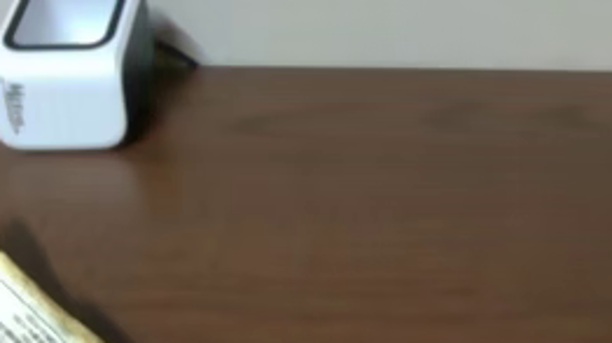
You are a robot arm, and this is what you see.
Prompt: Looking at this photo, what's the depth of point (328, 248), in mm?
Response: 410 millimetres.

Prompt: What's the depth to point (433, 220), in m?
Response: 0.426 metres.

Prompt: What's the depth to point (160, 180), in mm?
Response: 484 millimetres.

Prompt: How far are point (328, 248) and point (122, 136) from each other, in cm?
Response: 17.8 centimetres.

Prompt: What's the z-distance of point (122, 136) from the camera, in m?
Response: 0.514 metres.

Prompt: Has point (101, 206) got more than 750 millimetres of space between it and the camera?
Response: No.

